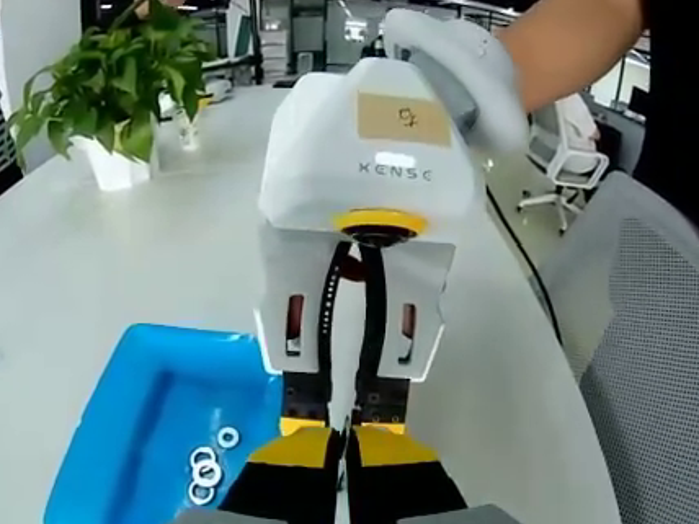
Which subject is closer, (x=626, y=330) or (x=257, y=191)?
(x=626, y=330)

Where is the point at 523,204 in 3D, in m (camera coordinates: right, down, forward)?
(1.153, -0.384, 2.062)

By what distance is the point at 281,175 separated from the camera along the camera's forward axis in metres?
0.09

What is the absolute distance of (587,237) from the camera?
0.957 ft

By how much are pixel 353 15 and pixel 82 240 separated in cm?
577.9

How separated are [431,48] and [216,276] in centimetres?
31.1

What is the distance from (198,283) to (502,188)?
8.318 ft

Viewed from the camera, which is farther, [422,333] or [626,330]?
[626,330]

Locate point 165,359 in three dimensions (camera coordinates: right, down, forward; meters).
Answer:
(-0.138, 0.073, 0.227)

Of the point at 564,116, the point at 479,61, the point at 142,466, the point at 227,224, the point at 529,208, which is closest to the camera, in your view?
the point at 479,61

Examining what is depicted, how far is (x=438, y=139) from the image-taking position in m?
0.08

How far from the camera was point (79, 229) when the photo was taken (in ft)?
1.37

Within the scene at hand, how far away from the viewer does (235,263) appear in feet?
1.18

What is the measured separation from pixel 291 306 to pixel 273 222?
46mm

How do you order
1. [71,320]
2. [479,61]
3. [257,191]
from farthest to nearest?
[257,191] > [71,320] > [479,61]

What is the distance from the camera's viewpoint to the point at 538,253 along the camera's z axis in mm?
1731

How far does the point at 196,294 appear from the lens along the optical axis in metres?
0.32

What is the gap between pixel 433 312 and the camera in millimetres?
150

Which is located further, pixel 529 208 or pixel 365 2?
pixel 365 2

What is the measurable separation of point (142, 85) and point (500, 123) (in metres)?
0.53

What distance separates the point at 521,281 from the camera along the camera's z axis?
1.143 feet

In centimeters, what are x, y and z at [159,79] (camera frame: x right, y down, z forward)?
(-29.8, -29.4, 43.1)

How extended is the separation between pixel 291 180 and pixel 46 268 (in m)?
0.47
